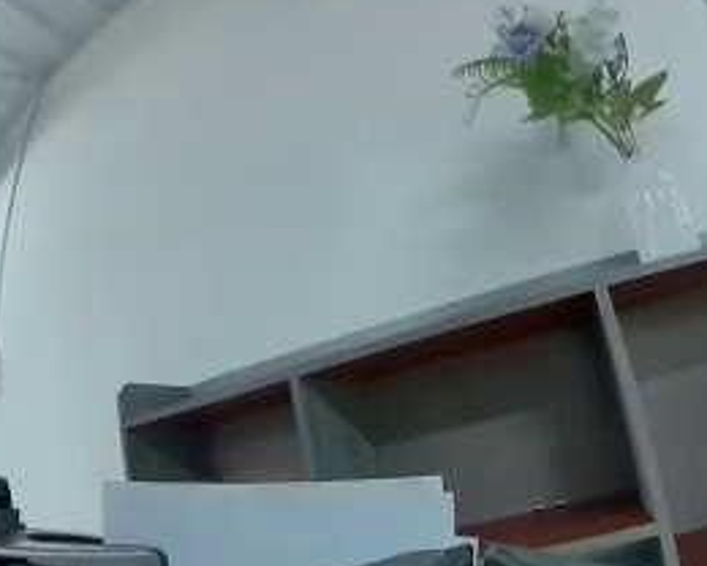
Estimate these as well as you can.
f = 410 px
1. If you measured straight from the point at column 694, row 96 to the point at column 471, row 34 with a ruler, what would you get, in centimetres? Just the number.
35.8
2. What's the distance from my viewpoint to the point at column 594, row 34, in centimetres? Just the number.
32.2
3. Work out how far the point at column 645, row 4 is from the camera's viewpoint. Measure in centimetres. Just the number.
48.8
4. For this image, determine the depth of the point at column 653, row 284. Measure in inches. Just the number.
12.2
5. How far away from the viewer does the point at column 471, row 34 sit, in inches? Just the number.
24.2
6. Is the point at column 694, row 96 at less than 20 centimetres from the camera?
no
